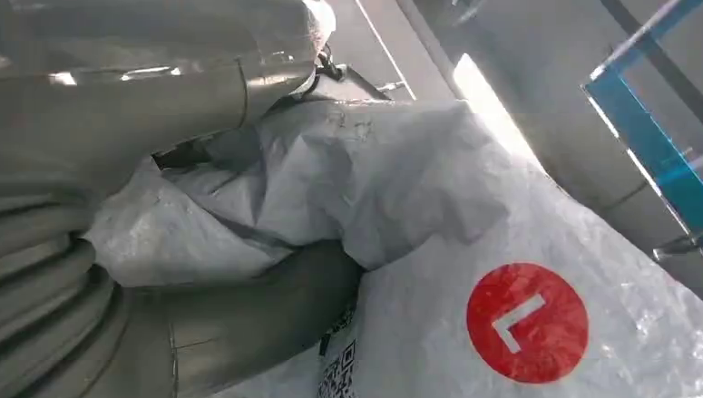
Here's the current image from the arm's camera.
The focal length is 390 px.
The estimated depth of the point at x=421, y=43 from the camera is 120.6 in.
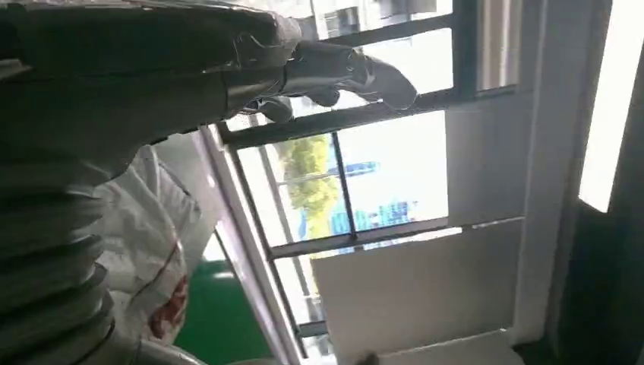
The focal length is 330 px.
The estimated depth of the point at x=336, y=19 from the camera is 87.1 in.
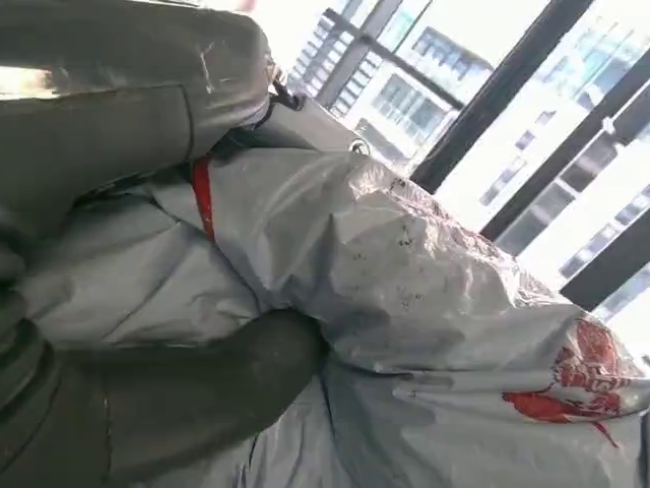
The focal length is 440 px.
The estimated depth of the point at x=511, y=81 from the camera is 92.2 in.
